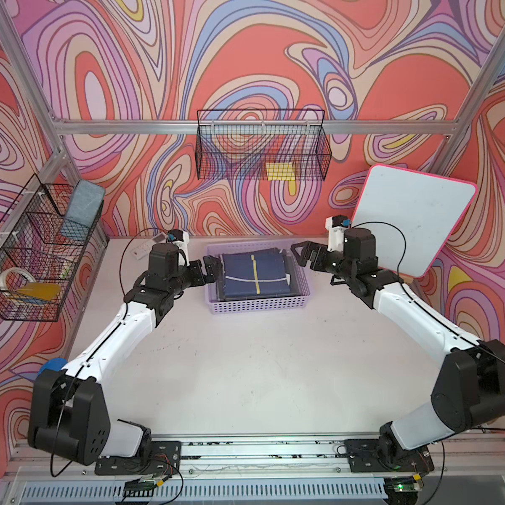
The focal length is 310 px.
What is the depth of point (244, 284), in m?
1.013
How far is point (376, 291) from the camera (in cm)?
60.4
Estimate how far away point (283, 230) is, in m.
1.244
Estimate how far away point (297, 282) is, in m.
1.070
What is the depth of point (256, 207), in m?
1.166
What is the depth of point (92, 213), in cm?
83.1
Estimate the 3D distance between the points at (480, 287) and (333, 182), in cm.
53.8
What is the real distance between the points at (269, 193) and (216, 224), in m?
0.238
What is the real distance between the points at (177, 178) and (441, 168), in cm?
87.3
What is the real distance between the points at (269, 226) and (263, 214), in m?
0.062
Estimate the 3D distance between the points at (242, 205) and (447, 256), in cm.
70.0
